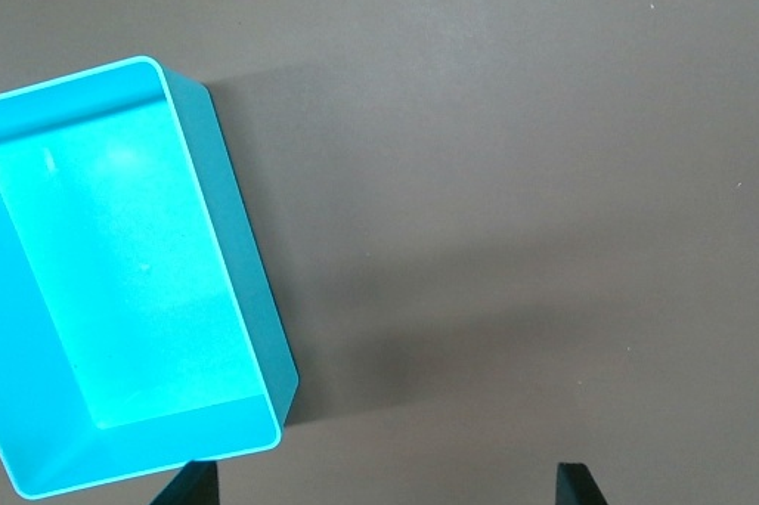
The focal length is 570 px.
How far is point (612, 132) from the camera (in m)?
0.509
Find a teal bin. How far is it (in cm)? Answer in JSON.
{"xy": [118, 340], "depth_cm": 56.5}
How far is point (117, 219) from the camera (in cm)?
53.8
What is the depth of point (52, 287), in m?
0.555
